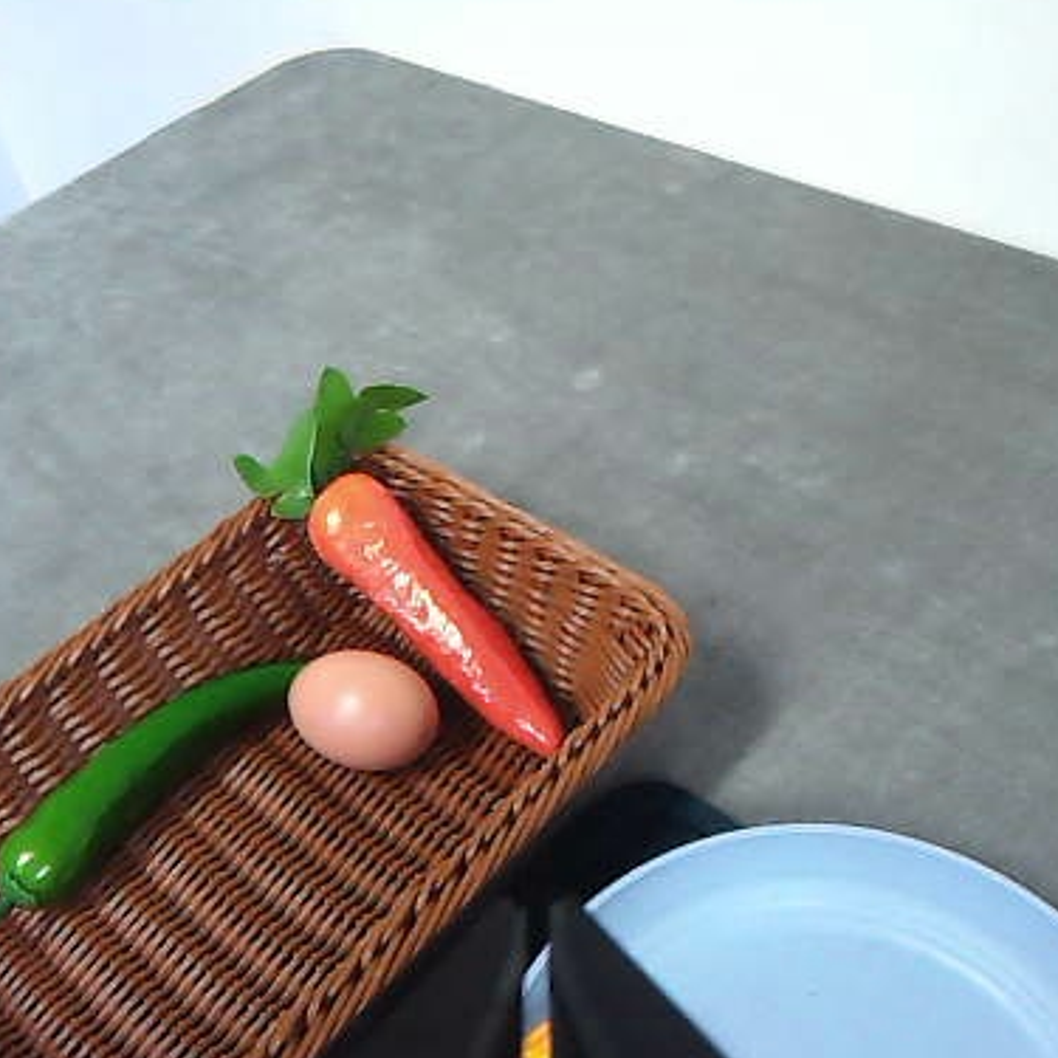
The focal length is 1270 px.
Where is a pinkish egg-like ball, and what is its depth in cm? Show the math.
Pixel: (359, 706)
Opposite edges: (289, 709), (435, 709)
Apparent size = 435 - 289 = 146 px
Actual size ~ 5.4 cm
Depth = focal length * actual size / apparent size = 1270 * 5.4 / 146 = 47.0 cm
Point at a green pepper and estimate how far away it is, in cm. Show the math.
Pixel: (46, 859)
Opposite edges: (97, 750), (150, 809)
Apparent size = sqrt((150 - 97)**2 + (809 - 750)**2) = 79 px
Actual size ~ 2.9 cm
Depth = focal length * actual size / apparent size = 1270 * 2.9 / 79 = 46.6 cm
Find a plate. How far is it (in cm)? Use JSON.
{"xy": [887, 986], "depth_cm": 40.4}
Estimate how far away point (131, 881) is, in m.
0.470
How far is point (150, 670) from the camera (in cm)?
49.2
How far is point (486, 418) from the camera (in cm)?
64.0
